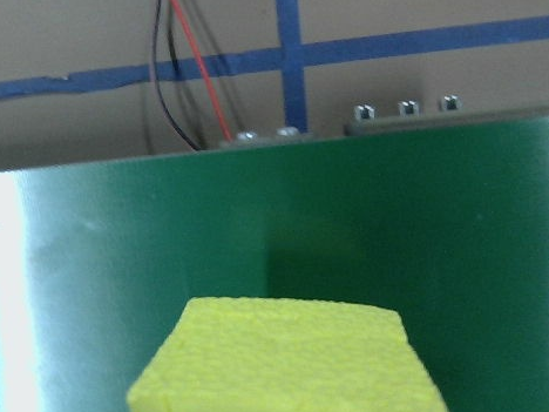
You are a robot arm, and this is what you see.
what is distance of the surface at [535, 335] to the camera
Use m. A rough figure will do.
The z-distance from the camera to the surface at [535, 335] is 0.18 m.

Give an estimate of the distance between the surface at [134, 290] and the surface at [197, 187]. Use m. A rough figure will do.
Measured in 3D, the distance from the surface at [134, 290] to the surface at [197, 187] is 0.04 m.

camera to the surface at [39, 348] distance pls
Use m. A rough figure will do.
The depth of the surface at [39, 348] is 0.20 m.

